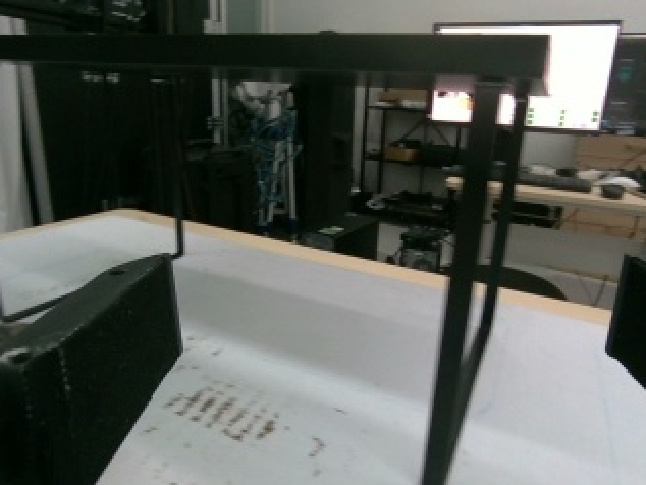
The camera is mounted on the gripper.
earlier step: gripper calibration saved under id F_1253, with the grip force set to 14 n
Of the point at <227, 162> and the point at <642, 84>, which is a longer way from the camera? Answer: The point at <227, 162>.
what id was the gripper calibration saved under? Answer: the calibration was saved under id F_1253.
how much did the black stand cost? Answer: can't tell from the photo
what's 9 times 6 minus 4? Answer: 50
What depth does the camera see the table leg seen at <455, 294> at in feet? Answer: About 0.6 ft.
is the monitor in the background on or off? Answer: it's on
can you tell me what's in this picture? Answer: a black metal-framed stand sits on a white tabletop between dark gripper fingers, with a lit monitor, shelves and cables in the room behind.
